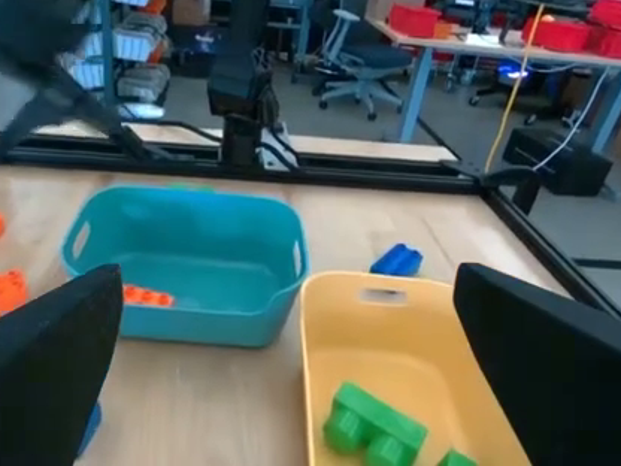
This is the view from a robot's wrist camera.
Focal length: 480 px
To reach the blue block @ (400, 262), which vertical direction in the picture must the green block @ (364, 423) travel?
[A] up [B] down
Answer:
[A] up
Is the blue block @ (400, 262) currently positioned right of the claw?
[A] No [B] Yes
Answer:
[B] Yes
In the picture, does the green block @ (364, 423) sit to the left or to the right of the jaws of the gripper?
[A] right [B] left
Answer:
[A] right
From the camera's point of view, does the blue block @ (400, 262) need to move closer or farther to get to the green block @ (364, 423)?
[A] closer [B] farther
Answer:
[A] closer
